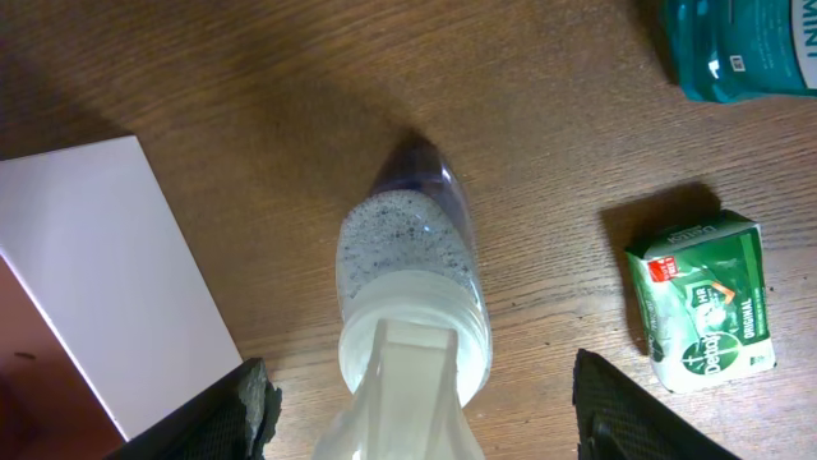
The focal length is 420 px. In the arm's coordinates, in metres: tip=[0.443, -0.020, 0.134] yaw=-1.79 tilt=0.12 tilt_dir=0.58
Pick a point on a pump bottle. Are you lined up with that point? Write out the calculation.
Pump bottle: pixel (409, 256)
Where the gripper would land: (428, 206)
Gap right in the picture: about -0.002 m
Gap up in the picture: about 0.016 m, ignoring height (the point only appears below the landing spot because of the viewpoint)
Picture right, in the arm's axes = (cos(yaw), sin(yaw)) = (cos(-1.79), sin(-1.79)) = (-0.217, -0.976)
Picture up, in the arm's axes = (-sin(yaw), cos(yaw)) = (0.976, -0.217)
Move = gap right * picture right + gap up * picture up = -0.002 * (-0.217, -0.976) + 0.016 * (0.976, -0.217) = (0.016, -0.002) m
Target = tip + move = (0.443, -0.020) + (0.016, -0.002) = (0.459, -0.022) m
Distance to move = sqrt(0.016^2 + (-0.002)^2) = 0.016 m
Lined up (within 0.02 m)? 0.016 < 0.02, so yes
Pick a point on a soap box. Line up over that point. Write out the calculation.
Soap box: pixel (702, 300)
Where the gripper would land: (428, 206)
Gap right in the picture: about 0.135 m
Gap up in the picture: about -0.034 m
Picture right, in the arm's axes = (cos(yaw), sin(yaw)) = (cos(-1.79), sin(-1.79)) = (-0.217, -0.976)
Picture up, in the arm's axes = (-sin(yaw), cos(yaw)) = (0.976, -0.217)
Move = gap right * picture right + gap up * picture up = 0.135 * (-0.217, -0.976) + (-0.034) * (0.976, -0.217) = (-0.062, -0.124) m
Target = tip + move = (0.443, -0.020) + (-0.062, -0.124) = (0.381, -0.144) m
Distance to move = sqrt((-0.062)^2 + (-0.124)^2) = 0.139 m
Lined up before the move (within 0.02 m)? 0.139 >= 0.02, so no
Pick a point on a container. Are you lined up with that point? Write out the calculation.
Container: pixel (104, 267)
Where the gripper would land: (428, 206)
Gap right in the picture: about -0.148 m
Gap up in the picture: about -0.018 m
Picture right, in the arm's axes = (cos(yaw), sin(yaw)) = (cos(-1.79), sin(-1.79)) = (-0.217, -0.976)
Picture up, in the arm's axes = (-sin(yaw), cos(yaw)) = (0.976, -0.217)
Move = gap right * picture right + gap up * picture up = -0.148 * (-0.217, -0.976) + (-0.018) * (0.976, -0.217) = (0.015, 0.148) m
Target = tip + move = (0.443, -0.020) + (0.015, 0.148) = (0.458, 0.128) m
Distance to move = sqrt(0.015^2 + 0.148^2) = 0.149 m
Lined up (within 0.02 m)? 0.149 >= 0.02, so no
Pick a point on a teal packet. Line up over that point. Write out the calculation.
Teal packet: pixel (748, 46)
Where the gripper would land: (428, 206)
Gap right in the picture: about 0.109 m
Gap up in the picture: about 0.077 m
Picture right, in the arm's axes = (cos(yaw), sin(yaw)) = (cos(-1.79), sin(-1.79)) = (-0.217, -0.976)
Picture up, in the arm's axes = (-sin(yaw), cos(yaw)) = (0.976, -0.217)
Move = gap right * picture right + gap up * picture up = 0.109 * (-0.217, -0.976) + 0.077 * (0.976, -0.217) = (0.051, -0.123) m
Target = tip + move = (0.443, -0.020) + (0.051, -0.123) = (0.494, -0.143) m
Distance to move = sqrt(0.051^2 + (-0.123)^2) = 0.133 m
Lined up before the move (within 0.02 m)? 0.133 >= 0.02, so no
